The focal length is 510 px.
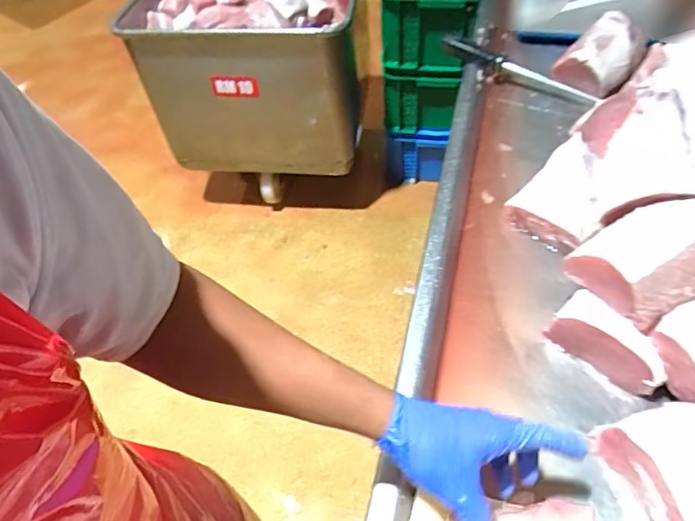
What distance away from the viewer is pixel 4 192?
0.627 ft

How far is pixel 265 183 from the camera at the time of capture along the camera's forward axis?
1.849 meters

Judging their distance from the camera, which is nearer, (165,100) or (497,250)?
(497,250)

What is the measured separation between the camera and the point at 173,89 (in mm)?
1549

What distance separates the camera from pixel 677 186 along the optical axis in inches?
23.44

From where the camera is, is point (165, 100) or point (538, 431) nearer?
point (538, 431)

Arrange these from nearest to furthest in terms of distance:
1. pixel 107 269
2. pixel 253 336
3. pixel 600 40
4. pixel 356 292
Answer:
pixel 107 269
pixel 253 336
pixel 600 40
pixel 356 292

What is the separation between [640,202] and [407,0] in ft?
3.462

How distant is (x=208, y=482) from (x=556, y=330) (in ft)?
1.357

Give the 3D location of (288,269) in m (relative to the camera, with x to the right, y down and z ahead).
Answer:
(-0.213, 0.030, 1.826)

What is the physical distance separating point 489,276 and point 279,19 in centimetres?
112.9

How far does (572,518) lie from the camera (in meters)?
0.415

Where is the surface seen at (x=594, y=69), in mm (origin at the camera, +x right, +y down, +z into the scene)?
(414, -321, 845)

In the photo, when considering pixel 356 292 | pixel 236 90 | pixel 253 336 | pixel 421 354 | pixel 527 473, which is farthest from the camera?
pixel 356 292

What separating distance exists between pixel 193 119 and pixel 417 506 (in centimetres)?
139.9

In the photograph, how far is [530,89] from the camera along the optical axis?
915mm

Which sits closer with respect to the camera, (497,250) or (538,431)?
(538,431)

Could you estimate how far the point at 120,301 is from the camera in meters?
0.312

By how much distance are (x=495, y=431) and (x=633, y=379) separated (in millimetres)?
231

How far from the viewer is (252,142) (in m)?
1.654

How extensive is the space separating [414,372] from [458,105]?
490 millimetres

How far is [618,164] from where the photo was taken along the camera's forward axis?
648 millimetres

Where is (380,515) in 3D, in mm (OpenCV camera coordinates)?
(31, 242, 490)
